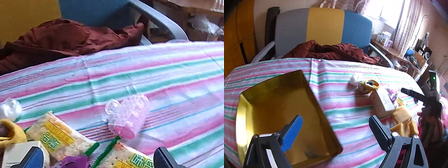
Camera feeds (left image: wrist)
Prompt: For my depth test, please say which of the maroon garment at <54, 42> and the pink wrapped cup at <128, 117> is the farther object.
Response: The maroon garment.

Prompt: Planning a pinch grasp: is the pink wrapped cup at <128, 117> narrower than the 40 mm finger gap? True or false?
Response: False.

